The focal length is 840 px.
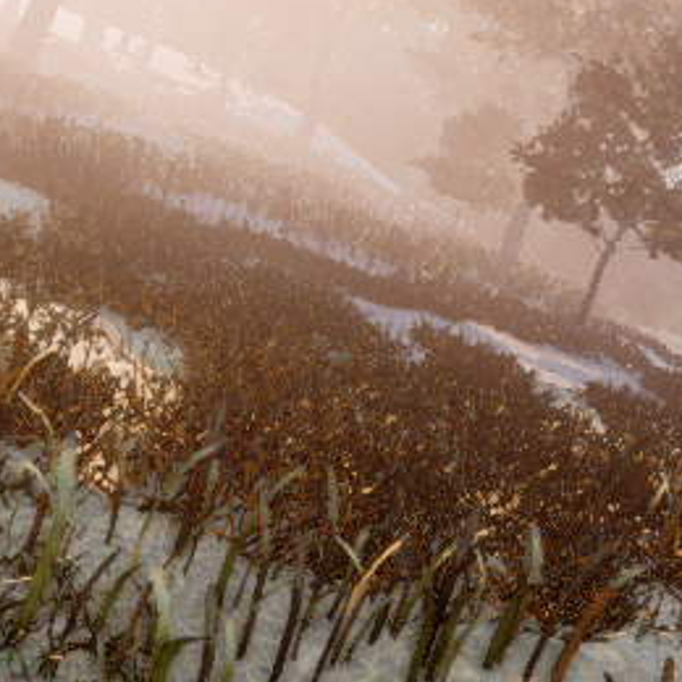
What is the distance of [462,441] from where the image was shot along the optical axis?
32.3 feet

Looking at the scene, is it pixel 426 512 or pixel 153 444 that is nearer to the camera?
pixel 153 444

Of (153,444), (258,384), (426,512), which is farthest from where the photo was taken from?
(258,384)

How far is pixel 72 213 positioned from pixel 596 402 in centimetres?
1000

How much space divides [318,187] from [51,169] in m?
24.7

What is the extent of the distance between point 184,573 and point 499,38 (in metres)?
35.0

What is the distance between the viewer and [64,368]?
795cm

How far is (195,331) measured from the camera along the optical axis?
11.0 metres

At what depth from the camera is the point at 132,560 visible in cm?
581

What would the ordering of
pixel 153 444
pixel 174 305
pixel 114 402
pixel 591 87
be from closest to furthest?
pixel 153 444
pixel 114 402
pixel 174 305
pixel 591 87

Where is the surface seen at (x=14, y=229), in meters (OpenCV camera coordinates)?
(-4.37, -1.51, 13.20)

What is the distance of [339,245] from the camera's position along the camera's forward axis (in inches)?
1115

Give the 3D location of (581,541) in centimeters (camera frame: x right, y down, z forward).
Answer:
(225, 188, 743)

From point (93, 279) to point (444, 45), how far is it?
5602cm

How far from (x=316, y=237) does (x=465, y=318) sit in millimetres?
6565

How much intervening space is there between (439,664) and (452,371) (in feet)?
29.7

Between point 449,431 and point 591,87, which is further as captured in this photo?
point 591,87

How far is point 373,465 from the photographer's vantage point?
8338mm

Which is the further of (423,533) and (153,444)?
(423,533)

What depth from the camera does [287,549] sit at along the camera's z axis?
5917mm

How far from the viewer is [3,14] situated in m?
69.0

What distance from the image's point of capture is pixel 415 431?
31.8ft

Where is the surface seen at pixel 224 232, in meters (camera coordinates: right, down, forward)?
(-2.36, -2.36, 19.90)
